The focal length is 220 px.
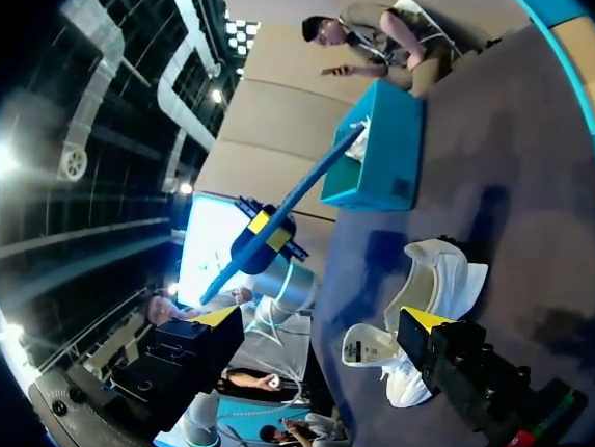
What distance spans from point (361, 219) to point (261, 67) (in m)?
2.384

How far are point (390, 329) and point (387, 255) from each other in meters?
0.267

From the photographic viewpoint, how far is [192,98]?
453.5cm

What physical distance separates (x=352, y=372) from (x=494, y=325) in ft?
1.504

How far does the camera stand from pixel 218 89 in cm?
495.1

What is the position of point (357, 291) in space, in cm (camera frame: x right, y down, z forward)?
(18.1, 20.8, 62.7)

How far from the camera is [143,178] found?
4.109 metres

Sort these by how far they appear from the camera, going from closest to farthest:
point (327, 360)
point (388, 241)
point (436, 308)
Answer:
point (436, 308) < point (388, 241) < point (327, 360)

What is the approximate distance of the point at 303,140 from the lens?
2285 millimetres

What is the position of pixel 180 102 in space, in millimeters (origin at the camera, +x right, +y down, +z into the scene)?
(-2843, -2834, 4050)

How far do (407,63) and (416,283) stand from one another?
1.242 m

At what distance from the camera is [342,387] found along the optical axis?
534 mm

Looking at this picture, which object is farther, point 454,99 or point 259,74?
point 259,74

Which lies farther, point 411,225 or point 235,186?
point 235,186

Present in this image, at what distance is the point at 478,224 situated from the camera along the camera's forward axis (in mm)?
249

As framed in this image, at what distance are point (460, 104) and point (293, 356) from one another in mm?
1228

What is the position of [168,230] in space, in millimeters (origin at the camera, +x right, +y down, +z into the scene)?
(-3707, 161, 5498)

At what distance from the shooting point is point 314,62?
205.2 centimetres

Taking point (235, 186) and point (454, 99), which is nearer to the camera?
point (454, 99)

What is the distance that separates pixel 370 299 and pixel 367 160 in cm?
35.8

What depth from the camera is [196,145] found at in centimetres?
553.6

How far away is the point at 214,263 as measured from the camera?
1.873 meters

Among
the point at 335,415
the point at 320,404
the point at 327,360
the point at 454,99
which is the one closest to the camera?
the point at 454,99
